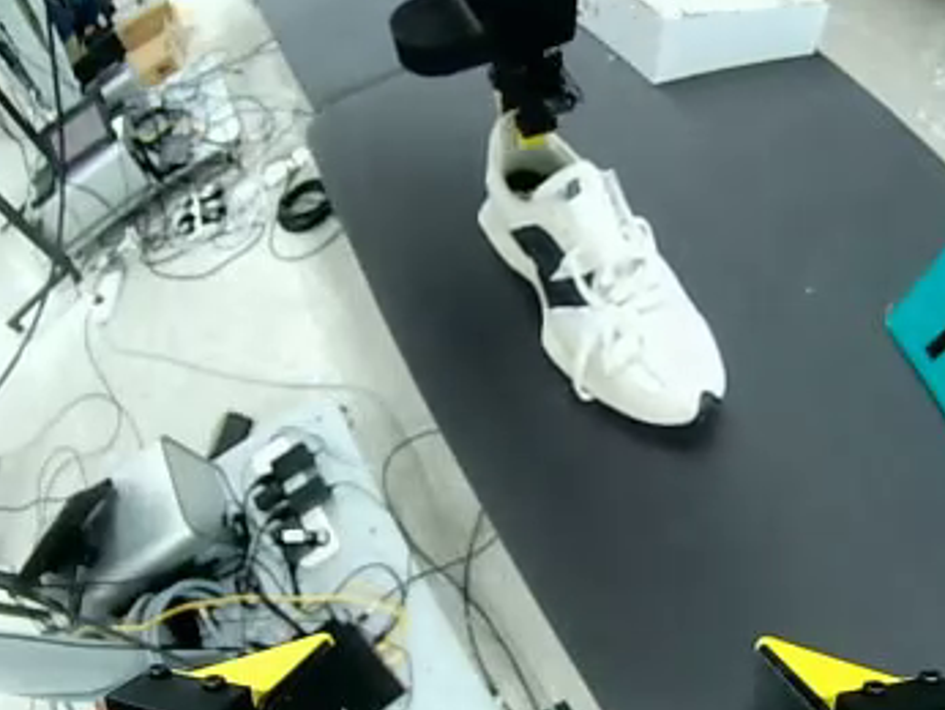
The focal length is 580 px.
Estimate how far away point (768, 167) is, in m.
0.545
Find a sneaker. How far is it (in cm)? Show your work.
Position in the image: (613, 293)
Opposite edges: (539, 305), (654, 237)
Span in pixels = sqrt((654 - 539)**2 + (305 - 237)**2) = 134 px
Real span ~ 10.4 cm
Distance from the camera = focal length * real span / span in pixels = 580 * 10.4 / 134 = 45.0 cm
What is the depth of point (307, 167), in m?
1.548
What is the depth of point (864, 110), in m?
0.586
